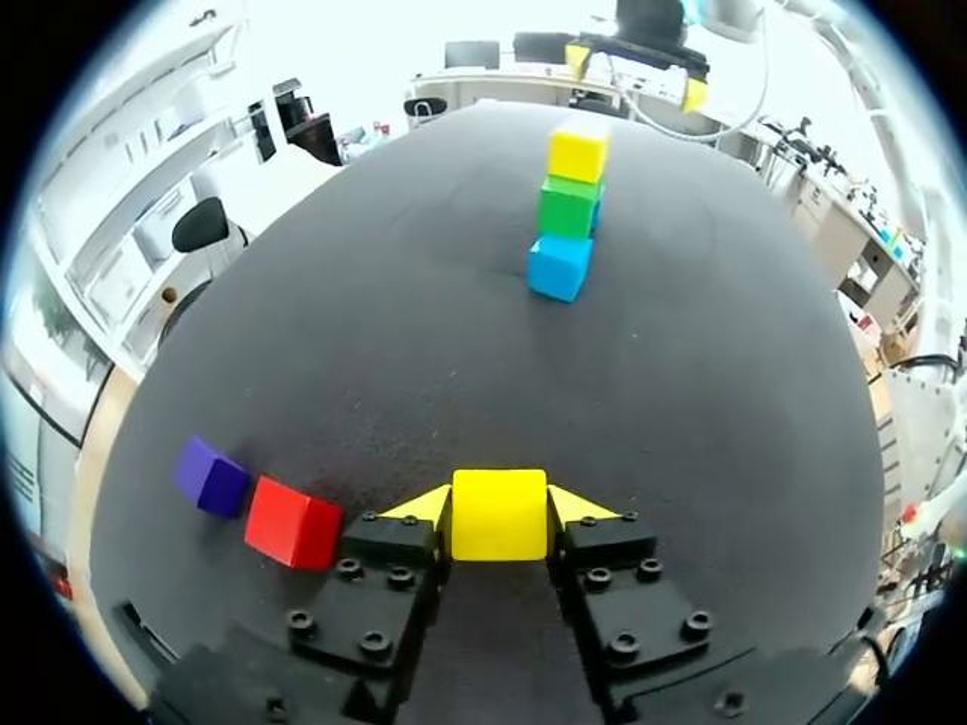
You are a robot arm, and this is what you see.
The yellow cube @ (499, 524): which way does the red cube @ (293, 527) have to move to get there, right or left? right
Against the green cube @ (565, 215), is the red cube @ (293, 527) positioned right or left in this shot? left
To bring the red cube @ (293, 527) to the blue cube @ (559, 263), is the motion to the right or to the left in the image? right
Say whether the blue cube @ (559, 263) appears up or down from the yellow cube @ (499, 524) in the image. up
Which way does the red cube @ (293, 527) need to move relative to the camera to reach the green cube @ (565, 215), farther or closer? farther
